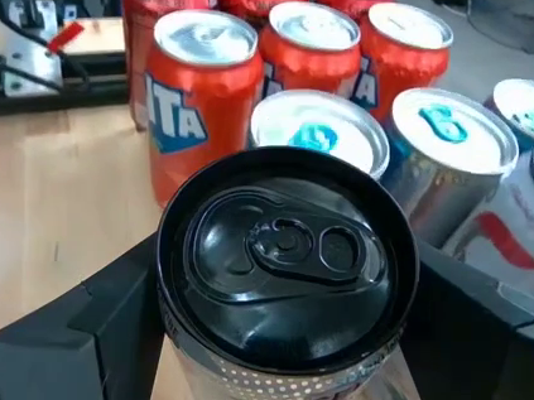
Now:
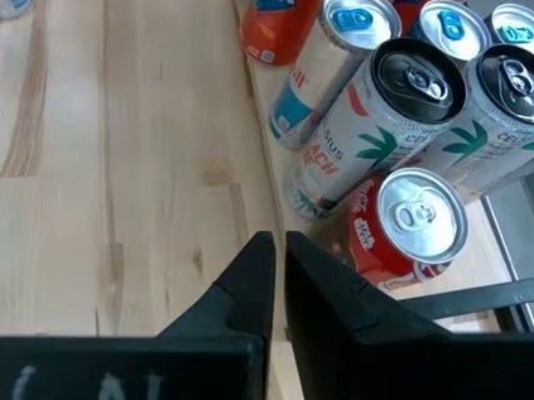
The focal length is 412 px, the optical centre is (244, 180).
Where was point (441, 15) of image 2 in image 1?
[423, 113]
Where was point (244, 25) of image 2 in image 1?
[152, 176]
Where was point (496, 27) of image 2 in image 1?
[507, 114]
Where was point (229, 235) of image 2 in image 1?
out of view
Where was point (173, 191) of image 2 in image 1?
out of view
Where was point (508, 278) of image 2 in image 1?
out of view
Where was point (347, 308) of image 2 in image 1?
on the gripper
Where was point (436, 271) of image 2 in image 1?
out of view
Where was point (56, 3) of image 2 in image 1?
out of view
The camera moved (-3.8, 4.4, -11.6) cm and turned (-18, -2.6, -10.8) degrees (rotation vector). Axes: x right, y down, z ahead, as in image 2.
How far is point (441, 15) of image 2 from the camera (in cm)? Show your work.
Same point in image 1: (423, 113)
Lens distortion: small
Without the rotation = (423, 113) rotated by (18, 2.6, 10.8) degrees = (488, 9)
Disparity in x = 488 - 441 = 47 px
Pixels from centre = 488 - 244 = 244 px
Depth = (focal length * move right - pixels from centre * move ahead) / disparity = (412 * (-3.8) - 244 * (-11.6)) / 47 = (-1565.6 - (-2830.4)) / 47 = 1264.8 / 47 = 26.9 cm
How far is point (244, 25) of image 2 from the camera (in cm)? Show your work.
Same point in image 1: (152, 176)
Lens distortion: small
Without the rotation = (152, 176) rotated by (18, 2.6, 10.8) degrees = (182, 26)
Disparity in x = 182 - 244 = -62 px
Pixels from centre = 182 - 244 = -62 px
Depth = (focal length * move right - pixels from centre * move ahead) / disparity = (412 * (-3.8) - (-62) * (-11.6)) / (-62) = (-1565.6 - 719.2) / (-62) = -2284.8 / (-62) = 36.9 cm
